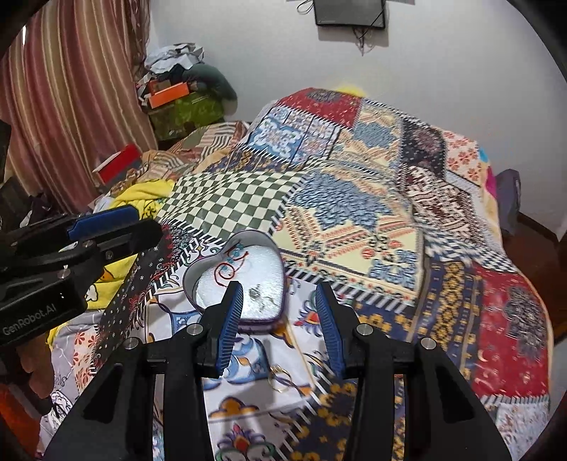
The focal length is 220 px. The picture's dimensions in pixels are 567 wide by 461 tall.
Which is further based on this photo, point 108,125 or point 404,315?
point 108,125

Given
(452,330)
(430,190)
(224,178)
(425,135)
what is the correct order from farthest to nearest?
(425,135)
(430,190)
(224,178)
(452,330)

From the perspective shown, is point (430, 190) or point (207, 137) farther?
point (207, 137)

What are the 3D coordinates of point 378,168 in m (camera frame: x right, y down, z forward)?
(0.242, -0.156, 0.464)

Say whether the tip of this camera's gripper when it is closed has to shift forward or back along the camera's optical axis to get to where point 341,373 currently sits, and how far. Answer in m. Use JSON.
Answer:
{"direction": "back", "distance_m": 0.070}

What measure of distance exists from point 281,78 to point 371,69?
23.82 inches

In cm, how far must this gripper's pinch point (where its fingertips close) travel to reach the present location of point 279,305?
5.5

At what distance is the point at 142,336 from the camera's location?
178 mm

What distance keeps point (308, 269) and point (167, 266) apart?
172mm

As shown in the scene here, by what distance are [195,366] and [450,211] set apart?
0.53 m

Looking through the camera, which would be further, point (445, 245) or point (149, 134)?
point (149, 134)

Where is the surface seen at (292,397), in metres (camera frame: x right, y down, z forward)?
(0.013, 0.137, 0.146)

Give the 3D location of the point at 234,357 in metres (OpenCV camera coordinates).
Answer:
(-0.038, 0.111, 0.171)

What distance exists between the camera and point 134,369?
0.168ft

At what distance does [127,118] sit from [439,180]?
1964 millimetres

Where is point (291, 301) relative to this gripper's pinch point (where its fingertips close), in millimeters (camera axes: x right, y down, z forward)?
(14, 31, 82)

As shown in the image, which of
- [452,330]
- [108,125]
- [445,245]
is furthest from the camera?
[108,125]

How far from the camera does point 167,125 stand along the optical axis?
53.49 inches

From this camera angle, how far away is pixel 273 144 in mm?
506

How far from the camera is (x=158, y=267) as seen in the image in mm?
247

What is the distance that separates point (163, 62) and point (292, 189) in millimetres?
1627

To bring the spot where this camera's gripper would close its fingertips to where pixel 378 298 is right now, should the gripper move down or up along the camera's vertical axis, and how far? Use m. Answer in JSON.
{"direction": "down", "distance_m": 0.023}

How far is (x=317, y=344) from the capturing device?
0.18 meters

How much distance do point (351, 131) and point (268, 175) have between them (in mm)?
371

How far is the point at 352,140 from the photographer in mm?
511

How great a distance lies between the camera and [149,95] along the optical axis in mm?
1187

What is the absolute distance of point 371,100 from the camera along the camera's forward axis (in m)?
0.58
